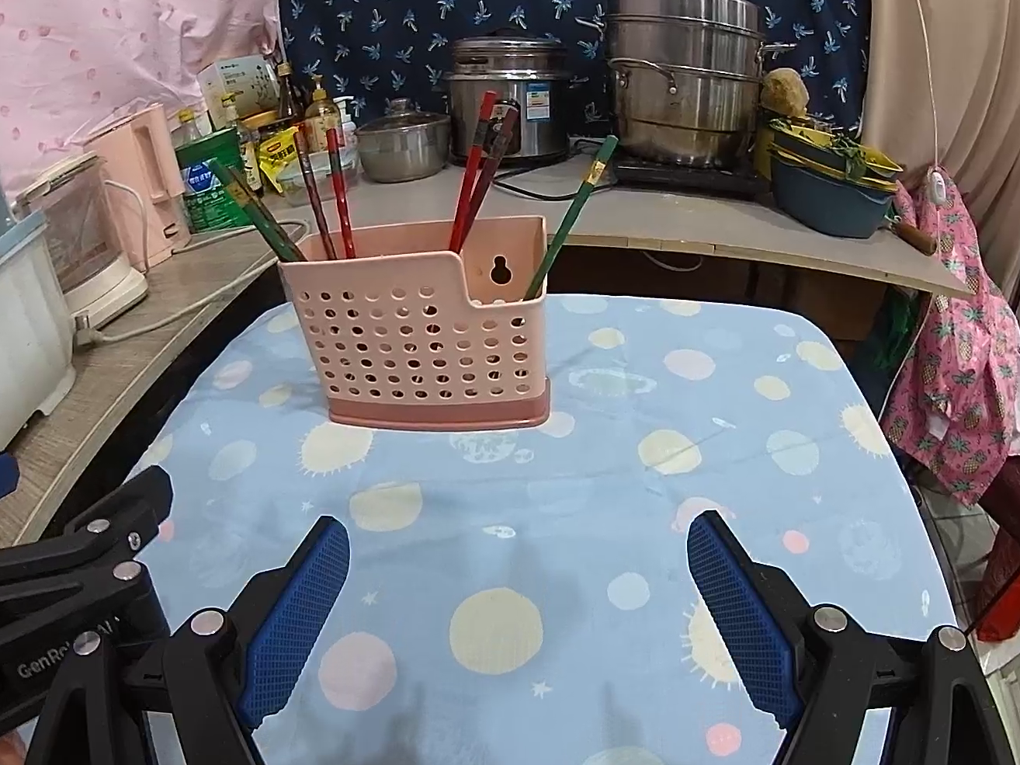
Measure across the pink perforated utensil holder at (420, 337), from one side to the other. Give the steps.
Physical span ≈ 16.2 cm
Opposite edges: (410, 222), (423, 429)
Span in pixels = √((423 − 410)² + (429 − 222)²) = 207 px
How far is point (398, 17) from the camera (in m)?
0.871
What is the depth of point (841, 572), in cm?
24.9
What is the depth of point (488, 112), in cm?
27.2
